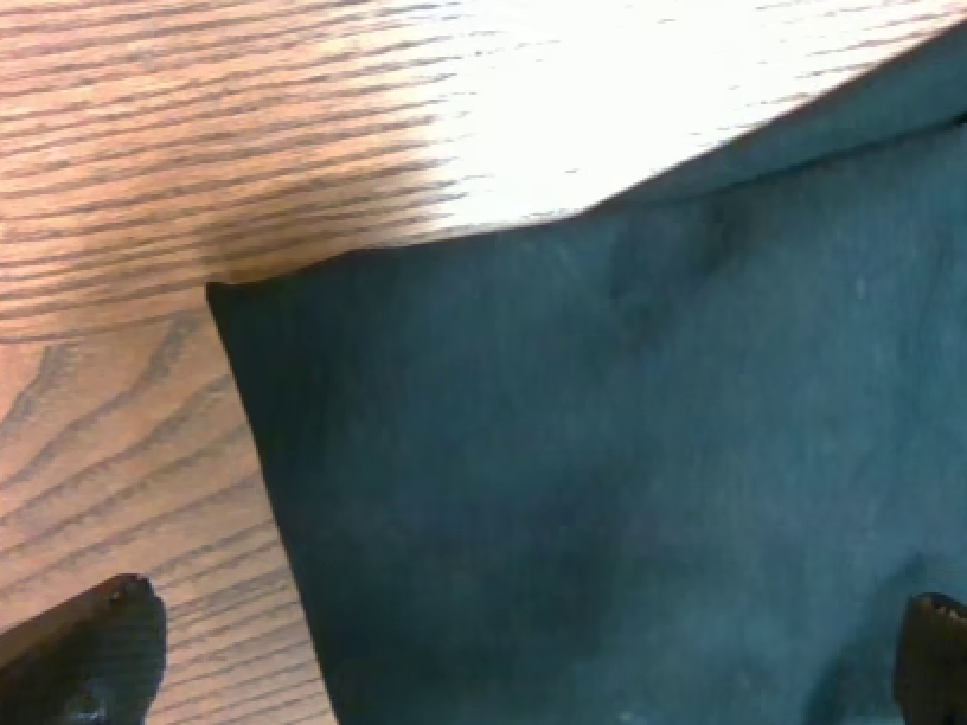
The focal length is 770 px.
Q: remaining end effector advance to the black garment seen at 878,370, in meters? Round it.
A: 0.11
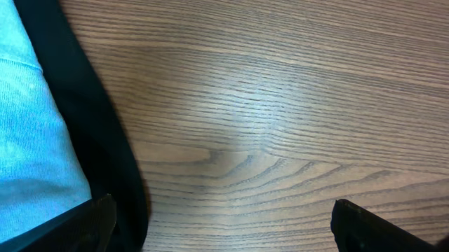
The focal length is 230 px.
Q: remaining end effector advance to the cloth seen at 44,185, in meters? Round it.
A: 0.05
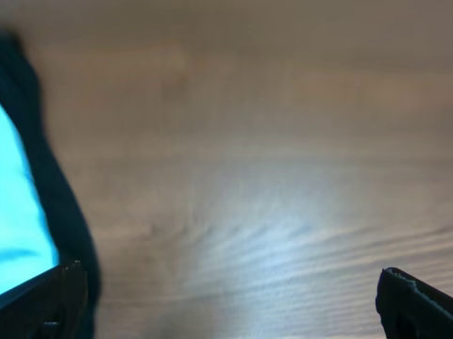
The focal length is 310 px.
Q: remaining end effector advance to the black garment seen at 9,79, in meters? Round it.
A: 0.31
